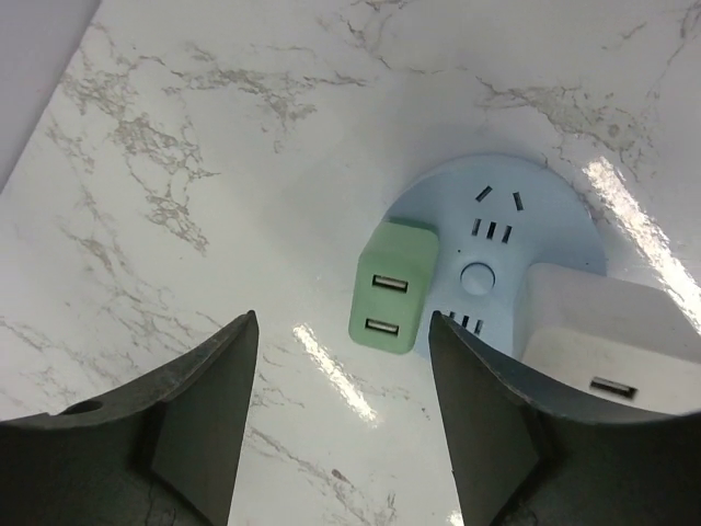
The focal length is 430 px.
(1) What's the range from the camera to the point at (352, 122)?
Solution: around 211 mm
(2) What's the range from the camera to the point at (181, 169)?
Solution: around 256 mm
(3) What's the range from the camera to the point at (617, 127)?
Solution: around 175 mm
